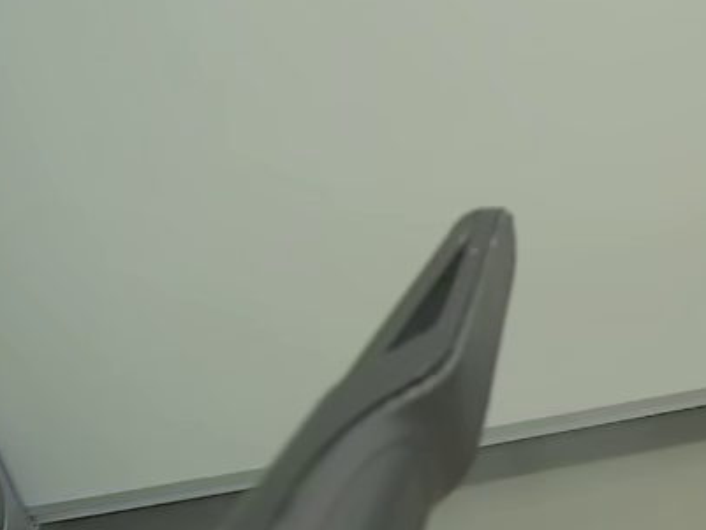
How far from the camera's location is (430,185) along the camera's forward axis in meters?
0.767

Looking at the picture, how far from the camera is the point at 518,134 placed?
2.420 ft

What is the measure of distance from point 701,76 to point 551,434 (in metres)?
0.441

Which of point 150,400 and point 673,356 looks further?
point 150,400

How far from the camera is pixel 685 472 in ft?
2.744

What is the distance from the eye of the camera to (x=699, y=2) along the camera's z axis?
668 millimetres

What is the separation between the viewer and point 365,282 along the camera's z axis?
2.666 ft

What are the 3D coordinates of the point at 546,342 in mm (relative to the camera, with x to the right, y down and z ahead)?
(178, 75, 819)

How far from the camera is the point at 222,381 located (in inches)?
34.33

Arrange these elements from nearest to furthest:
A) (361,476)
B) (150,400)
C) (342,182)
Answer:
(361,476)
(342,182)
(150,400)

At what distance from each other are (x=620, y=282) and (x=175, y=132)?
39.9 centimetres

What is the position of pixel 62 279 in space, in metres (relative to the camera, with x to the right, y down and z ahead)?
(-0.232, 0.009, 0.843)

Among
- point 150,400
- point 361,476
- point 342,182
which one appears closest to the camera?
point 361,476

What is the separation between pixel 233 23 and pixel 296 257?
205 millimetres

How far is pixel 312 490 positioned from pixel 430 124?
0.686m

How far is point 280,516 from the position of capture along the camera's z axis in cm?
7.3

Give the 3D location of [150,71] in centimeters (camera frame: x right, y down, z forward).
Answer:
(-15.2, -15.4, 75.5)

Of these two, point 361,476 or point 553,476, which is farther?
point 553,476

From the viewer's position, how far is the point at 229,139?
0.771 meters

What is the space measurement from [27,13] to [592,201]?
0.464 m

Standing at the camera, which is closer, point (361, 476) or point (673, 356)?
point (361, 476)

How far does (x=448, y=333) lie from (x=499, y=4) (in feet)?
2.143

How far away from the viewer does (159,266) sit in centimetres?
82.8
